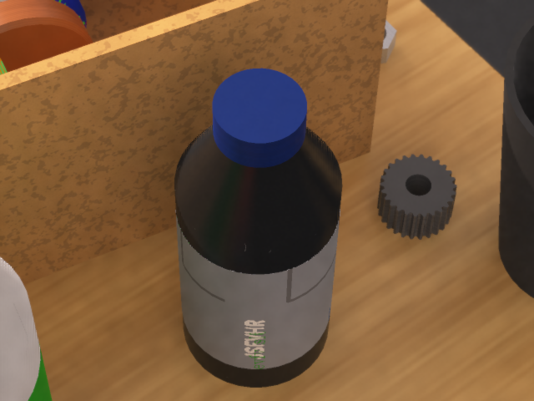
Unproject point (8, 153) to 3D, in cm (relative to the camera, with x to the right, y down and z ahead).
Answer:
(-9.0, -1.7, 53.3)

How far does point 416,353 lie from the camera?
1.927 feet

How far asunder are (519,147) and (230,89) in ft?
0.364

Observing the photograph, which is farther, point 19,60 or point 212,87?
point 19,60

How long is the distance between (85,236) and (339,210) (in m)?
0.124

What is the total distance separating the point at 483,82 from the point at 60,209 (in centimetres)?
20.2

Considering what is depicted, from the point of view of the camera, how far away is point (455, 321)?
59.6 cm

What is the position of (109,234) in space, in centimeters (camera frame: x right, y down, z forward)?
(-6.2, 1.3, 60.2)

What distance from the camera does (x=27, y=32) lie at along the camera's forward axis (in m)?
0.588

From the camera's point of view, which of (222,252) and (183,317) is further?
(183,317)

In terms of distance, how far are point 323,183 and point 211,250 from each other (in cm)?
4.3

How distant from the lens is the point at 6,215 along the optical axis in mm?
561

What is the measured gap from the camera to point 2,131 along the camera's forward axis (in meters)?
0.522

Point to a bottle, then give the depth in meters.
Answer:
(257, 233), 0.496 meters

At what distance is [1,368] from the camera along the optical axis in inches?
16.59

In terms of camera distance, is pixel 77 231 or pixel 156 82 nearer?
pixel 156 82

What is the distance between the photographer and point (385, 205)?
61.1cm

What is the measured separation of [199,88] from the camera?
554mm
